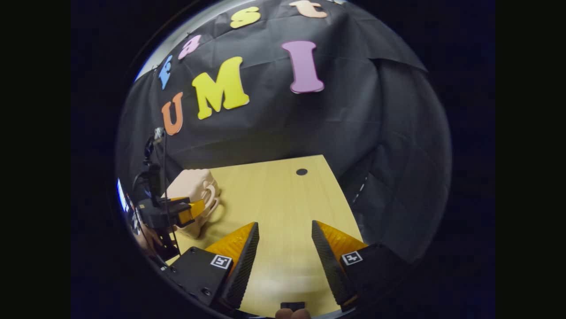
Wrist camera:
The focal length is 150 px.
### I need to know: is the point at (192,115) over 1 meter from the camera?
Nope.

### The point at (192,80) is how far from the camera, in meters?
Approximately 0.533 meters.

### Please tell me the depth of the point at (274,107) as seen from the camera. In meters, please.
Approximately 0.657 meters.

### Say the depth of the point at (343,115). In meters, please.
Approximately 0.693 meters.

